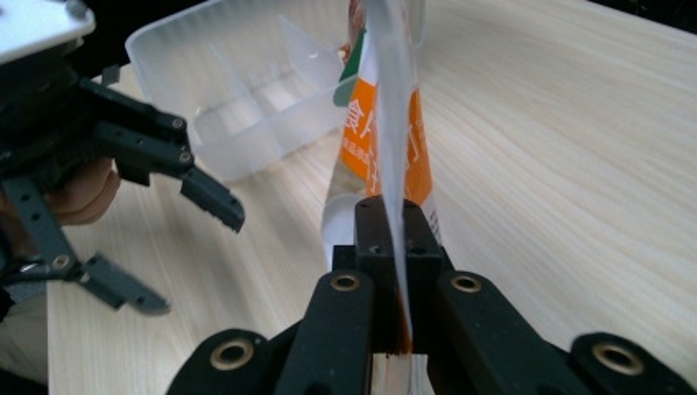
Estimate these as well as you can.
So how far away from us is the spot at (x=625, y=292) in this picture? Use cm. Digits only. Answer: 20.6
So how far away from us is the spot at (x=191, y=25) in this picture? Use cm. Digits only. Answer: 32.9
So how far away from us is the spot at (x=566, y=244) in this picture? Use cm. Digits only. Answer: 23.0
